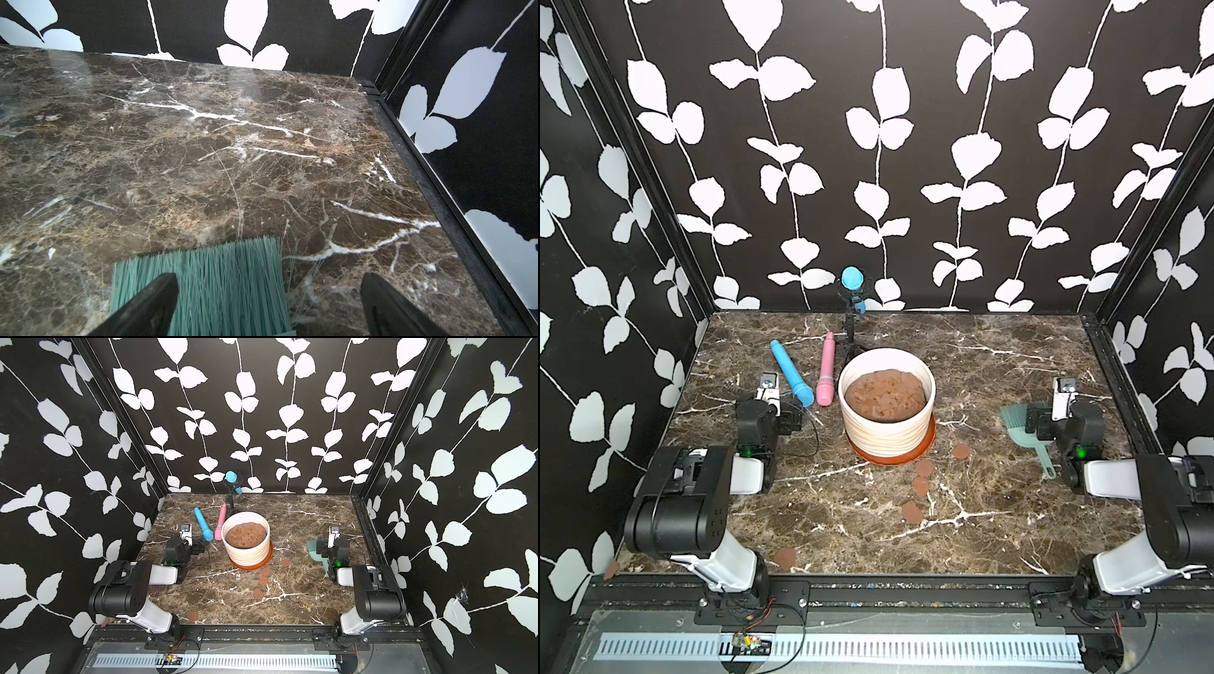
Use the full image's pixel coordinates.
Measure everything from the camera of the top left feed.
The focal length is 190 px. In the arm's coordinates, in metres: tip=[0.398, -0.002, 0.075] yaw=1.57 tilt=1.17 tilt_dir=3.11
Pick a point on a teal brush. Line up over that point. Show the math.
Teal brush: at (203, 279)
Spot straight below the gripper: (261, 302)
Error right in the picture ~ -0.046 m
Error up in the picture ~ 0.013 m
Picture right, in the arm's axes = (cos(yaw), sin(yaw)) = (cos(1.57), sin(1.57)) = (0.001, 1.000)
Picture up, in the arm's axes = (-sin(yaw), cos(yaw)) = (-1.000, 0.001)
Move = error right * picture right + error up * picture up = -0.046 * (0.001, 1.000) + 0.013 * (-1.000, 0.001) = (-0.013, -0.046) m
Target = tip + move = (0.398, -0.002) + (-0.013, -0.046) = (0.385, -0.048) m
Length of the move = sqrt((-0.013)**2 + (-0.046)**2) = 0.048 m
Lined up before moving (within 0.02 m)? 0.048 >= 0.02, so no
